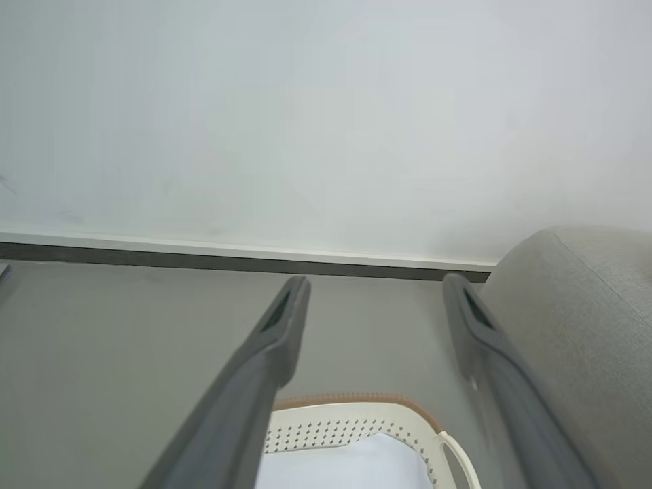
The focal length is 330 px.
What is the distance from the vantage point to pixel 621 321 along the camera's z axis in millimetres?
378

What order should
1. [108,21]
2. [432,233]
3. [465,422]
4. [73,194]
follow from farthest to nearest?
1. [432,233]
2. [73,194]
3. [465,422]
4. [108,21]

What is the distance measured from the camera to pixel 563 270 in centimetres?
46.8

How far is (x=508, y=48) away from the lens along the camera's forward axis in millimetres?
556

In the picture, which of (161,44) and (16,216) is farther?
(16,216)

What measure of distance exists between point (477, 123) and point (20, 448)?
0.885 metres

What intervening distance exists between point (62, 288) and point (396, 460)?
66.4cm

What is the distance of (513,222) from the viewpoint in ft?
2.615

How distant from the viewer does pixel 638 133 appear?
675mm

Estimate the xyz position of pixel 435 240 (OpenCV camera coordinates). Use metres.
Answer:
(0.274, -0.010, 0.803)

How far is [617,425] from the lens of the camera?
0.346m

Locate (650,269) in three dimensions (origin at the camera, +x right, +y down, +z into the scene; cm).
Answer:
(47.4, 3.5, 41.7)

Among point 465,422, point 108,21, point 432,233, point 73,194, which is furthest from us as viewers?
point 432,233

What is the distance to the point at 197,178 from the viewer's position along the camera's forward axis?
647 millimetres

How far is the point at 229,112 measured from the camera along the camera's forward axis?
0.584 metres

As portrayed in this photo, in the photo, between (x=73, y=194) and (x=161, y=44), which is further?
(x=73, y=194)

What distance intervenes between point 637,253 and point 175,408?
2.468 ft

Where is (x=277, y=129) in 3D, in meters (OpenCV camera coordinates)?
(-0.083, -0.203, 0.609)

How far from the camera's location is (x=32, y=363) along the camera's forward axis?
0.541 m

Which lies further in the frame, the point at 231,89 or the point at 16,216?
the point at 16,216

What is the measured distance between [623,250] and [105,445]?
0.808 meters

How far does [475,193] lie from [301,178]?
397 millimetres

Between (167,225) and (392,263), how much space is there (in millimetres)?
498
